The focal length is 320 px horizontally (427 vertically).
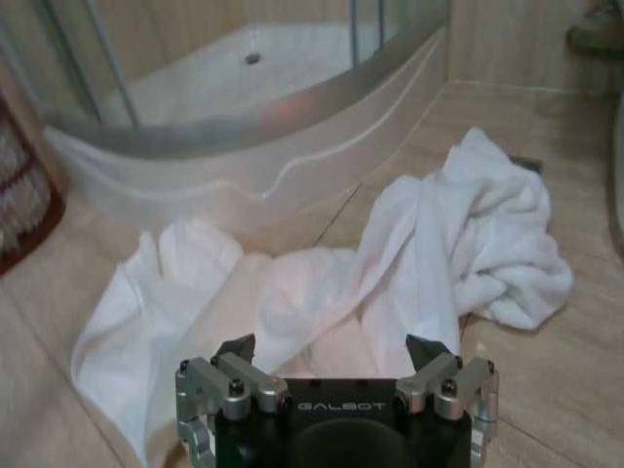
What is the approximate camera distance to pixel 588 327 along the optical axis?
447mm

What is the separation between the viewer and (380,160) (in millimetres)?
792

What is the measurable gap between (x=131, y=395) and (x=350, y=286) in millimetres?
357

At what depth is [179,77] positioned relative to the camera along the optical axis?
3.847 feet

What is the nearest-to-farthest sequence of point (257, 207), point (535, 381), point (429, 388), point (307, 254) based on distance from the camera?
point (429, 388), point (535, 381), point (307, 254), point (257, 207)

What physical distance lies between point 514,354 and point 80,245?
0.958 m

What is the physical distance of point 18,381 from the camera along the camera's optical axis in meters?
0.574

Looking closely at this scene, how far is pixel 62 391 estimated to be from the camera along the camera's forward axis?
534 mm

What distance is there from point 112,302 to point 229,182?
11.24 inches

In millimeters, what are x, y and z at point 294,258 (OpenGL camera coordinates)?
(-32, -23, -521)

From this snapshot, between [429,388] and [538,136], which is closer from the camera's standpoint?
[429,388]

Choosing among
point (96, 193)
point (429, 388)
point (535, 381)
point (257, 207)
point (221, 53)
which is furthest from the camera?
point (221, 53)

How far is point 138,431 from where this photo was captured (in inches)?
17.74

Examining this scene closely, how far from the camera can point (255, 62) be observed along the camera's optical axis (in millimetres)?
1205

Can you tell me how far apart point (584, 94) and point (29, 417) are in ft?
4.356

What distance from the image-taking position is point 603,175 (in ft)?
2.101

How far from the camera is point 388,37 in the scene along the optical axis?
0.734 meters

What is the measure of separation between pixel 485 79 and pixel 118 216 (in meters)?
1.108

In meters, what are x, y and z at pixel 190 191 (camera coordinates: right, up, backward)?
(-0.271, 0.079, -0.698)

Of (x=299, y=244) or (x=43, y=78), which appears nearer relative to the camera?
(x=299, y=244)

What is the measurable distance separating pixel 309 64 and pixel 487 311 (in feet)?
2.766

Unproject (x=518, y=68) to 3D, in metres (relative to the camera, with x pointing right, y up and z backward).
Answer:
(0.593, 0.373, -0.921)

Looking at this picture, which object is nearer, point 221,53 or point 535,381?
point 535,381
